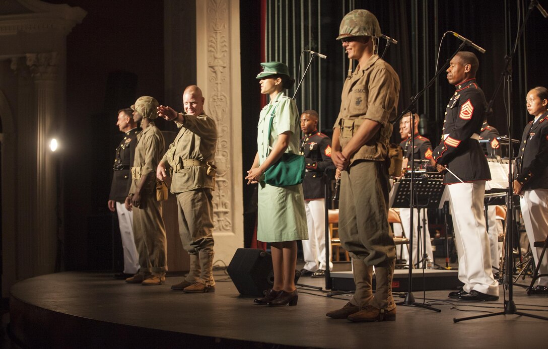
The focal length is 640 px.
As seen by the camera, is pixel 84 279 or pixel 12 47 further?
pixel 12 47

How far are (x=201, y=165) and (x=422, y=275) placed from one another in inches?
77.8

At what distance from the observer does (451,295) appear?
466 cm

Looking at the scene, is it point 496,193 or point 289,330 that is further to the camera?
point 496,193

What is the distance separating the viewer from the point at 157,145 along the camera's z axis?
6035 mm

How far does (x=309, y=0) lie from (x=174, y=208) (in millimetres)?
3769

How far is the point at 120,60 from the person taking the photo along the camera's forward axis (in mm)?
9930

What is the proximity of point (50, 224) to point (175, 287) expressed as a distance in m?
5.04

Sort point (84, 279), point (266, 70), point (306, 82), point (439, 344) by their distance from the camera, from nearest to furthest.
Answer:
point (439, 344)
point (266, 70)
point (84, 279)
point (306, 82)

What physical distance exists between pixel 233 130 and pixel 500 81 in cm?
421

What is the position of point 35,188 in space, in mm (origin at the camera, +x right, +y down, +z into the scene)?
(-3654, 216, 9734)

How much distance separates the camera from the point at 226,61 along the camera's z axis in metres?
7.73

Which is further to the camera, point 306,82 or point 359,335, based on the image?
point 306,82

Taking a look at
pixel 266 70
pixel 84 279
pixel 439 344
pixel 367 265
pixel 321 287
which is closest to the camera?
pixel 439 344

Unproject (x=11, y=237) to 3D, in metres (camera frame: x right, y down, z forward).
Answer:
(-4.17, 1.00, 10.10)

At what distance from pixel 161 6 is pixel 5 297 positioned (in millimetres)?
5020

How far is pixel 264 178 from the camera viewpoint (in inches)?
169

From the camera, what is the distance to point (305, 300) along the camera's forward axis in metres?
4.61

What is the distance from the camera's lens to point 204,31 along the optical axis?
771cm

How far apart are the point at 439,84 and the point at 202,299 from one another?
20.0ft

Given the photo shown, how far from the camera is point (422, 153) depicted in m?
7.35

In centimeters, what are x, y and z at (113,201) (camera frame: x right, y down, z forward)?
(-175, 29, 691)

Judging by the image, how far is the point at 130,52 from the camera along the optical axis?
9.88 m
